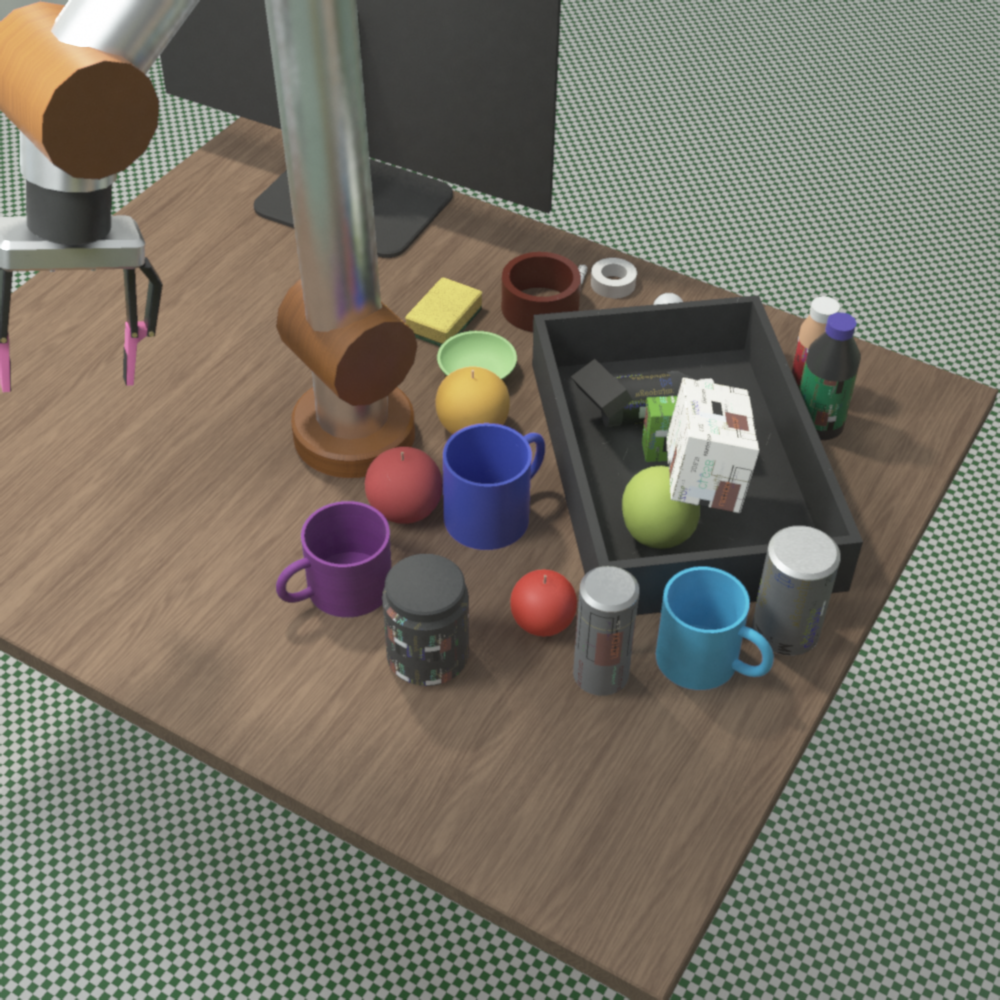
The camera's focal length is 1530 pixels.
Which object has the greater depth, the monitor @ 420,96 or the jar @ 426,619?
monitor
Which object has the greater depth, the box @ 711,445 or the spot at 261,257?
spot at 261,257
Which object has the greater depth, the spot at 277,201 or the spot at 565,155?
spot at 565,155
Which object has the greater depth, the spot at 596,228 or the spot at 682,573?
spot at 596,228
